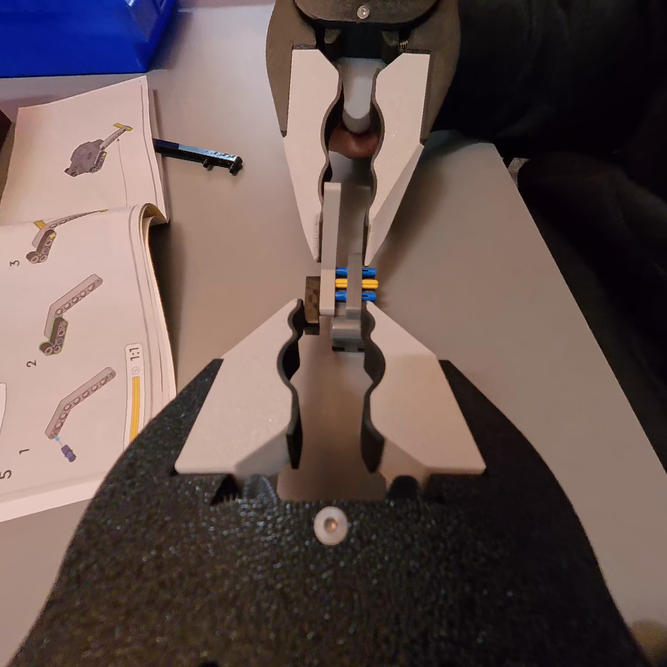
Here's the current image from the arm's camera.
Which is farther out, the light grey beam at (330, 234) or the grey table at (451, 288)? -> the grey table
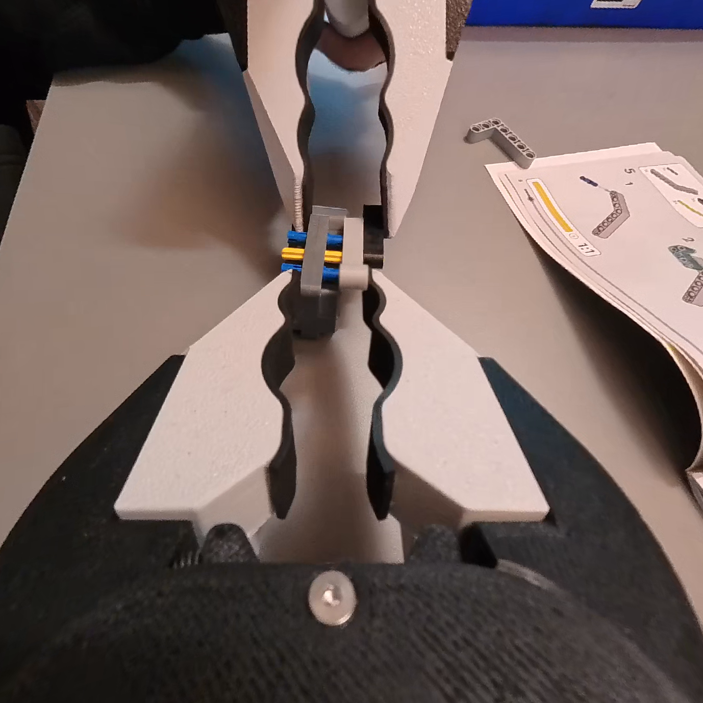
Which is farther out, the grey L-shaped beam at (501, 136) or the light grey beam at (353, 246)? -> the grey L-shaped beam
